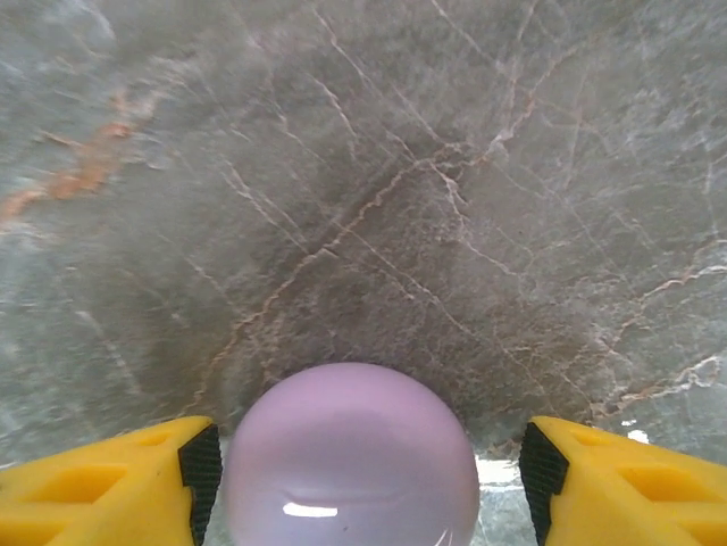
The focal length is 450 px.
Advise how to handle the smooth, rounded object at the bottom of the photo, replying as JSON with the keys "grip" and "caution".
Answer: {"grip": "Close the jaws evenly on opposite sides of the object.", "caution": "Use gentle force, as its glossy, curved surface could slip."}
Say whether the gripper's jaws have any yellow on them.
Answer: Yes, the gripper's jaws are mostly yellow.
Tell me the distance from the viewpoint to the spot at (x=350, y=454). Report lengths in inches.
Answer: approx. 3.1 inches
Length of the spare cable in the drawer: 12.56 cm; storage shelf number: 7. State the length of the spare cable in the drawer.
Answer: The spare cable in the drawer is 12.56 cm long.
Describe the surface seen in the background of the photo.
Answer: It is a grey-brown, stone-like surface with pale and rusty veins running through it.
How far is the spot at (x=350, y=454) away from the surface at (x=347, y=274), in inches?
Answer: approx. 1.3 inches
